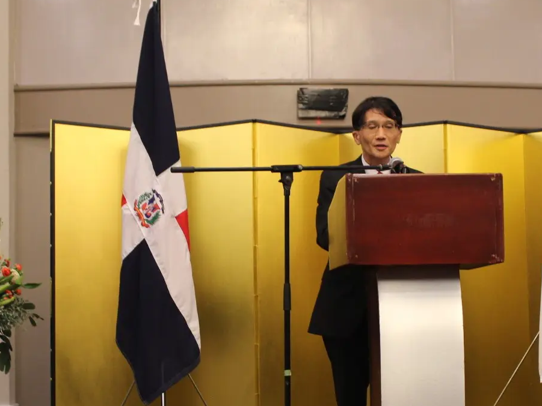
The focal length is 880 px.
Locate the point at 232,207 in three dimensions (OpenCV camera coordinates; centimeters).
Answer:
(-19, 2, 444)

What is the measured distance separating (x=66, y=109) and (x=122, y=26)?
60cm

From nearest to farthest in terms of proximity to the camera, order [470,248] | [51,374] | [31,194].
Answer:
[470,248]
[51,374]
[31,194]

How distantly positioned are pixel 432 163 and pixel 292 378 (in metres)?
1.29

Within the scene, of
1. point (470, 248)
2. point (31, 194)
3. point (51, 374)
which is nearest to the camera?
point (470, 248)

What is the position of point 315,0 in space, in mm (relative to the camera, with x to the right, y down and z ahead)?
(265, -1208, 5316)

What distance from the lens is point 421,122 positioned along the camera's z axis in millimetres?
4745

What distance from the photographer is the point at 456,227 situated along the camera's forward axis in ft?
9.39

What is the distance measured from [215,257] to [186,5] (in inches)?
65.8

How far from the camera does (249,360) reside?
14.3 ft

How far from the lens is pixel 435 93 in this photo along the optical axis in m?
5.24

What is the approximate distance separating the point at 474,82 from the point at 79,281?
2.59m

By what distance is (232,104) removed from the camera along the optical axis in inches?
202

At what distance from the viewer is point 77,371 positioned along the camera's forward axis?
14.2 feet

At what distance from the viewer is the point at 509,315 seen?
456 centimetres

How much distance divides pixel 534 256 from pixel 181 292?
6.14ft

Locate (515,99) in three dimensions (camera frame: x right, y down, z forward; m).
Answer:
(1.46, -0.61, 5.31)

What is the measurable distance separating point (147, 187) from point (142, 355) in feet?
2.59

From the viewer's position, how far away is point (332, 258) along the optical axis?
10.4ft

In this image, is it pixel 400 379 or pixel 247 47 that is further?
pixel 247 47

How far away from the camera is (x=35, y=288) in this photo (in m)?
5.08

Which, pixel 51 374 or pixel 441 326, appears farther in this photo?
pixel 51 374
